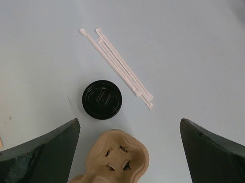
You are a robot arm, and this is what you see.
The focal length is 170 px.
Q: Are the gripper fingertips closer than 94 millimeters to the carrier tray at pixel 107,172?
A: No.
